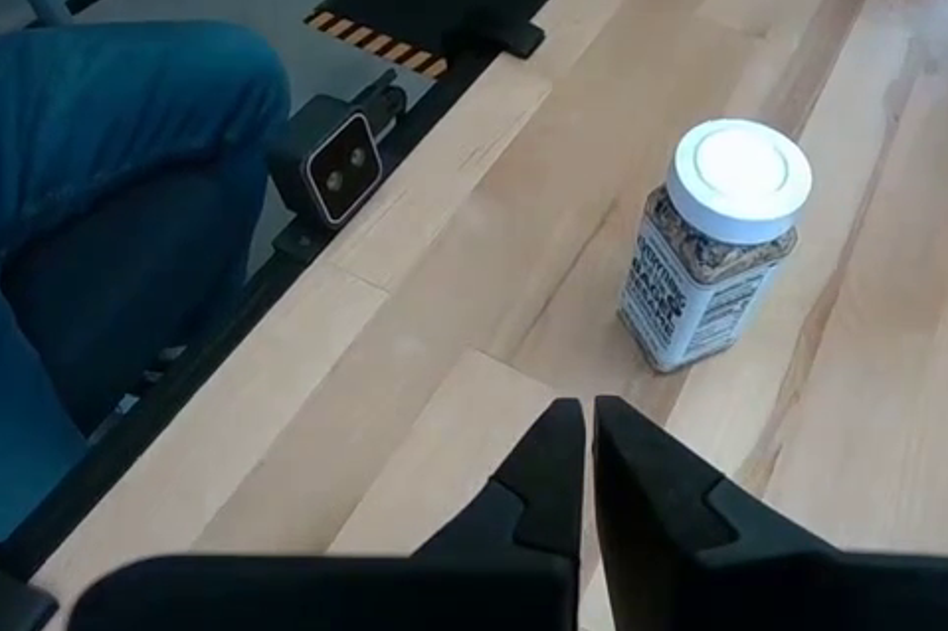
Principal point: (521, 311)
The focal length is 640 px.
Where is the lid located with respect to the camera? Answer as x, y, z in inches, with axes x right, y down, z forward.
2.7, -1.5, 7.9
position of the white-lidded jar wrt camera, x right, y down, z forward, units inches?
2.5, -0.9, 8.1
